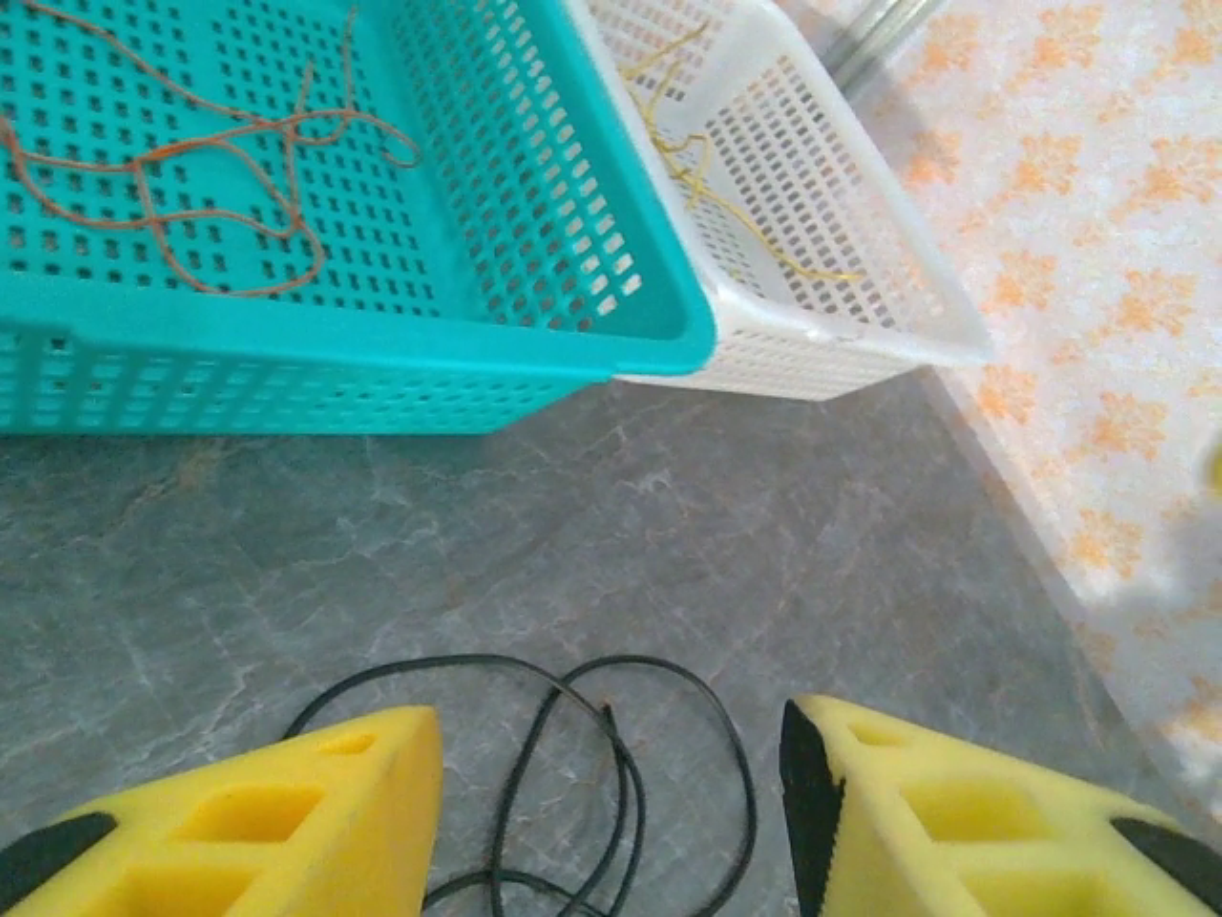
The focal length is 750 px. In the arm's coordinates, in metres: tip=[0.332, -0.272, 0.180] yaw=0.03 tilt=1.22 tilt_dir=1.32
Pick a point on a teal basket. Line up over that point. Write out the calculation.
Teal basket: at (506, 276)
Where the gripper would land: (256, 905)
Error right in the picture ≈ 0.031 m
Error up in the picture ≈ 0.246 m
Picture right, in the arm's axes = (cos(yaw), sin(yaw)) = (cos(0.03), sin(0.03)) = (1.000, 0.030)
Picture up, in the arm's axes = (-sin(yaw), cos(yaw)) = (-0.030, 1.000)
Move = error right × picture right + error up × picture up = 0.031 × (1.000, 0.030) + 0.246 × (-0.030, 1.000) = (0.024, 0.247) m
New position = tip + move = (0.332, -0.272) + (0.024, 0.247) = (0.356, -0.025) m
Length of the move = √(0.024² + 0.247²) = 0.248 m
Lined up already (within 0.02 m)? 0.248 ≥ 0.02, so no
